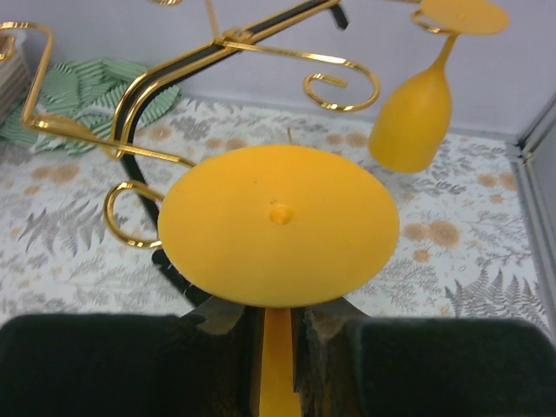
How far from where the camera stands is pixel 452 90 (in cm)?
59.2

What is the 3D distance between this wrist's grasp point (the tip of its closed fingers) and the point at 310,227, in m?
0.054

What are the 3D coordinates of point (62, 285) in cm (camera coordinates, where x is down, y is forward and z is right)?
(9.7, 44.9, -29.2)

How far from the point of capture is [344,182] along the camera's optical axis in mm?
112

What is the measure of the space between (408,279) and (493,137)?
0.370 meters

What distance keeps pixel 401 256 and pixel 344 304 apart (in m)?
0.415

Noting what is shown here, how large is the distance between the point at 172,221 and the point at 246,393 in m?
0.050

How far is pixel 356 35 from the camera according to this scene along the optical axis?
54.9 centimetres

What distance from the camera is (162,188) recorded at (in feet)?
1.794

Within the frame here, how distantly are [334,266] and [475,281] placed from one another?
440 millimetres

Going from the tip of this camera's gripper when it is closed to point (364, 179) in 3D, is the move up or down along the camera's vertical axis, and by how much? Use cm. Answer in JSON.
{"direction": "up", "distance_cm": 3.0}

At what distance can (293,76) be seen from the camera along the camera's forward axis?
0.635 meters

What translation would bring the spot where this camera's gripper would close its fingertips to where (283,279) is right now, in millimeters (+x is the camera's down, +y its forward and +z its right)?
(-2, -64, 1)

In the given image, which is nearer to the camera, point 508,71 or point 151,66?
point 508,71

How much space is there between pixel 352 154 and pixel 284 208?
509 mm

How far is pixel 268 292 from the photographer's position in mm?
83

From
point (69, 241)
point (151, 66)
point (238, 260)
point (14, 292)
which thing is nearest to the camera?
point (238, 260)

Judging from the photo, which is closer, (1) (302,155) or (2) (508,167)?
(1) (302,155)

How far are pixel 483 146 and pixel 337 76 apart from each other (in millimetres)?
288

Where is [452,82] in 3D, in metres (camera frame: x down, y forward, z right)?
(-0.225, 0.581, 0.295)

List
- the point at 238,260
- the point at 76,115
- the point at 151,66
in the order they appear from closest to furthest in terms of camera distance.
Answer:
the point at 238,260 → the point at 76,115 → the point at 151,66

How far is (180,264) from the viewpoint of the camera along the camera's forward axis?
8.8 cm

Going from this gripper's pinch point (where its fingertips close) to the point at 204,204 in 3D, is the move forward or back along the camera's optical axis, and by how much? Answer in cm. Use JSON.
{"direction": "back", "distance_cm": 4.6}

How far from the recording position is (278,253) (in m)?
0.091

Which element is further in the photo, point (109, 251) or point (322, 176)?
point (109, 251)

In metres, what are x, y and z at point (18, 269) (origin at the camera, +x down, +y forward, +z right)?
(0.079, 0.462, -0.361)

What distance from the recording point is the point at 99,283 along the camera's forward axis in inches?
17.71
